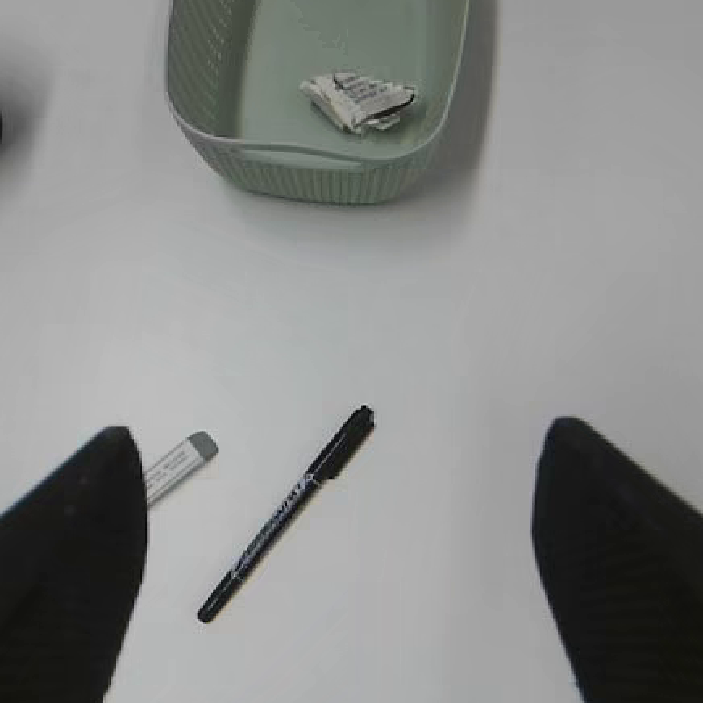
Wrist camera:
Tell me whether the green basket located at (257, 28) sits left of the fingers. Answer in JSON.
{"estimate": true}
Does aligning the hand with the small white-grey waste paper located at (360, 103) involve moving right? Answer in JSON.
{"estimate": true}
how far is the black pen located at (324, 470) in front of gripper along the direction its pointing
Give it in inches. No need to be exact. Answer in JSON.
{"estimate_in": 10}
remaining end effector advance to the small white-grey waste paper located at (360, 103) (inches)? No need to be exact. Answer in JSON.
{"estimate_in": 15}
